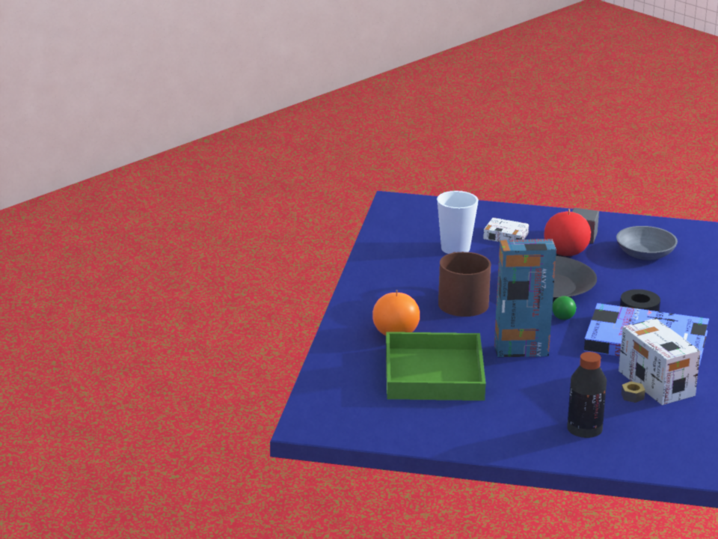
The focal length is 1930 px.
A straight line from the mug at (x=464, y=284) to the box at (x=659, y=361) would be thirty-nine centimetres long.
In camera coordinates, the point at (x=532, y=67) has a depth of six hundred forty-nine centimetres.
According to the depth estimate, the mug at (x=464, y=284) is three hundred nineteen centimetres from the camera.
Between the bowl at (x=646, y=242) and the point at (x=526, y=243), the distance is fifty centimetres.
